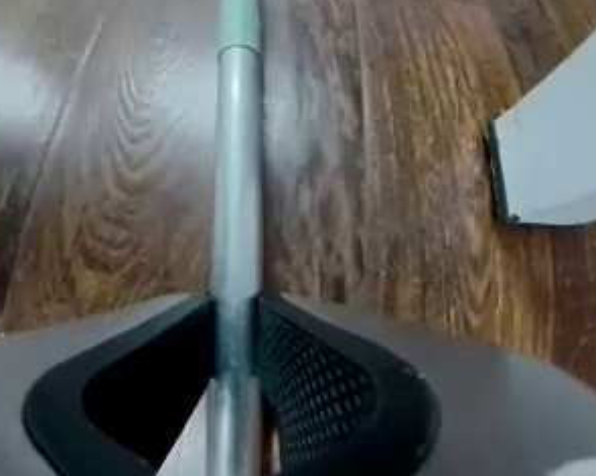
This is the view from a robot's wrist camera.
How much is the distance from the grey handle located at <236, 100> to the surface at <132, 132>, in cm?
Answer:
6.2 centimeters
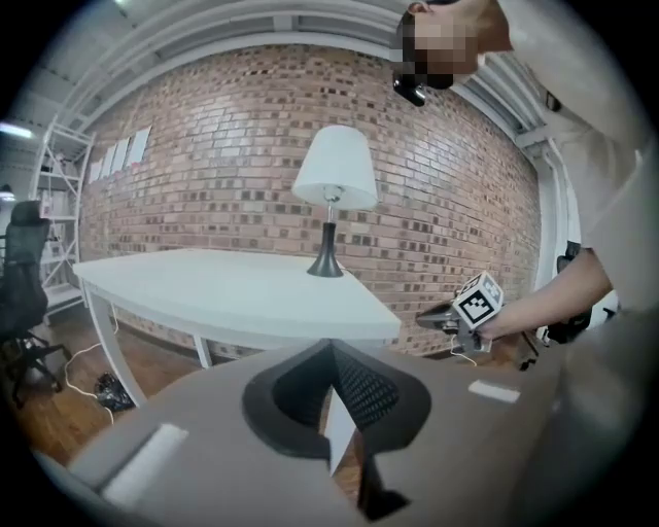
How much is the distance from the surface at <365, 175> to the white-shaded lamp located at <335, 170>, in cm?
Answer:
6.7 centimeters
